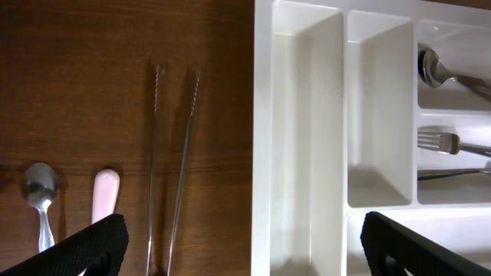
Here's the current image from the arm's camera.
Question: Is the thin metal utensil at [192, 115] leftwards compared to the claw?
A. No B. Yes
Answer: B.

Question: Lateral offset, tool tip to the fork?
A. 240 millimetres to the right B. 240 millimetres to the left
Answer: A.

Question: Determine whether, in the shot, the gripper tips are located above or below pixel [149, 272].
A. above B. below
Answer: A.

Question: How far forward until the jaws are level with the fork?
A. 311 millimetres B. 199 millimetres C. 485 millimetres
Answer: B.

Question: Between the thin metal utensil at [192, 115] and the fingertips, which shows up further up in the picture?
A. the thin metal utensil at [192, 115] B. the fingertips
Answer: A.

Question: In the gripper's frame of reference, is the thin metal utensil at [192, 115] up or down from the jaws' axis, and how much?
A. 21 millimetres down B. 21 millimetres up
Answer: A.

